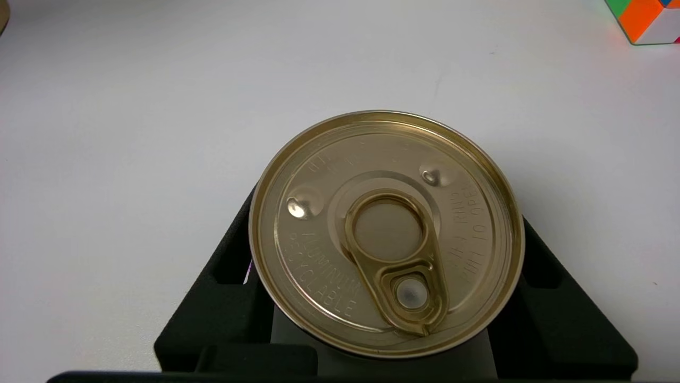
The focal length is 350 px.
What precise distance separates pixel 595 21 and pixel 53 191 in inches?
10.69

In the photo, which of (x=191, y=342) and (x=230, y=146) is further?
(x=230, y=146)

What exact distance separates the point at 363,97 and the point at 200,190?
0.085 meters

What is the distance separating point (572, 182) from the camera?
0.141 metres

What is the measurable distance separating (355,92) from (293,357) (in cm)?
13.1

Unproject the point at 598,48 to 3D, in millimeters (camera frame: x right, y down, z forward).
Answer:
(129, -74, 172)

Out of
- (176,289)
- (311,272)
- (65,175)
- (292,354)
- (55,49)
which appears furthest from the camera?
(55,49)

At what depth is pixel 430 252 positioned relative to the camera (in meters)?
0.088

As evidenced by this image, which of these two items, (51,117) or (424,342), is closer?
(424,342)

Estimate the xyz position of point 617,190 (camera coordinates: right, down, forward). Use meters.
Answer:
(0.110, -0.002, 0.138)

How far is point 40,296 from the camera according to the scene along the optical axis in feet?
0.399

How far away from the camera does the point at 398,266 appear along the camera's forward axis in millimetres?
86

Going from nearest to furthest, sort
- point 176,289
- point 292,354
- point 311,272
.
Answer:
point 292,354
point 311,272
point 176,289

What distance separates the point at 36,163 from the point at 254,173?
9.4cm

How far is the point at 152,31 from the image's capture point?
0.191m

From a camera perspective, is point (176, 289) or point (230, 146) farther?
point (230, 146)

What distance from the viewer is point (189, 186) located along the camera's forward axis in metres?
0.145

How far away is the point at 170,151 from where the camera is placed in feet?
0.502

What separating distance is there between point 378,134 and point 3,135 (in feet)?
0.556

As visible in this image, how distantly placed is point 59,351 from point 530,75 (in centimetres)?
22.1

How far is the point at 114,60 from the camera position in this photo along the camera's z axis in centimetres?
17.9

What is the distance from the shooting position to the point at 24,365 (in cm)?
11.1

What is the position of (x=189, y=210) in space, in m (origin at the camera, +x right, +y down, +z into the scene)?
(-0.062, 0.006, 0.140)
